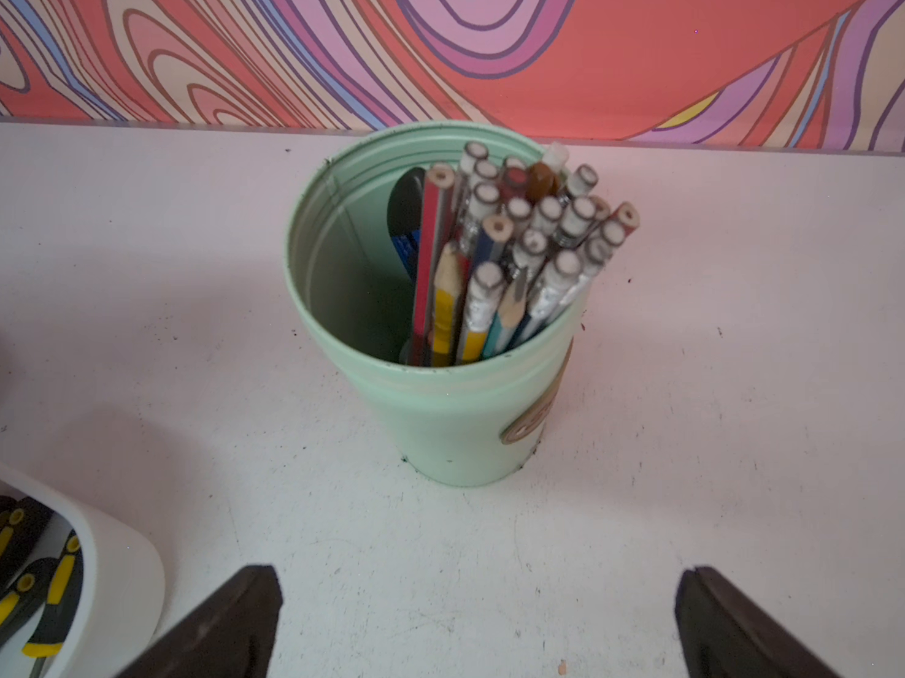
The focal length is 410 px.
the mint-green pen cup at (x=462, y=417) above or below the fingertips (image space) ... above
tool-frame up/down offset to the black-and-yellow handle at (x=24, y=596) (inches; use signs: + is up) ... -5
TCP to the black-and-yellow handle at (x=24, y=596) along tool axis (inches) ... 3
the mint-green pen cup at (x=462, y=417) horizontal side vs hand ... left
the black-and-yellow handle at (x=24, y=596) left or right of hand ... left
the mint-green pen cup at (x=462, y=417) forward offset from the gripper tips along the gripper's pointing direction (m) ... 0.06
